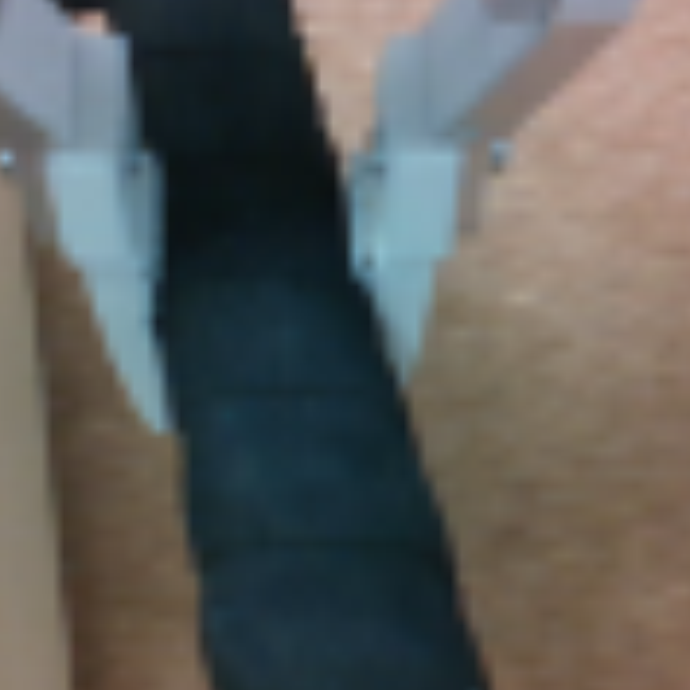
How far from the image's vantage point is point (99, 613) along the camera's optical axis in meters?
0.29

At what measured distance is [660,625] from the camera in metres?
0.28

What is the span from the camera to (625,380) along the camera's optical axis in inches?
12.29

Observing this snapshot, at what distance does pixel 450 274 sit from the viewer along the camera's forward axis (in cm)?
33.2

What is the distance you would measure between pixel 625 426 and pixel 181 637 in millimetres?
119

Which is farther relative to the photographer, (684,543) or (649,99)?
(649,99)

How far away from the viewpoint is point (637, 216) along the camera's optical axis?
33.6 cm

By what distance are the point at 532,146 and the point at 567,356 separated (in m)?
0.07

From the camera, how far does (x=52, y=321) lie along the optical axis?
1.078 ft

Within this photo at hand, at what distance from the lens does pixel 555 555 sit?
0.29m

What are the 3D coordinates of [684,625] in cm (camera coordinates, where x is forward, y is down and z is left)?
(27.9, 6.3, -7.6)

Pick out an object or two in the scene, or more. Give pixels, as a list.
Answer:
- dark strip [298,520]

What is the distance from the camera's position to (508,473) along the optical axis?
301 mm

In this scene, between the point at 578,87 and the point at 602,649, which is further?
the point at 578,87

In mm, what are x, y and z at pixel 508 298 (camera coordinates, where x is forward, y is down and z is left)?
(327, -12, -43)

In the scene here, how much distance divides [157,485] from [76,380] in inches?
1.50

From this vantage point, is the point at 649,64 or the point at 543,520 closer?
the point at 543,520
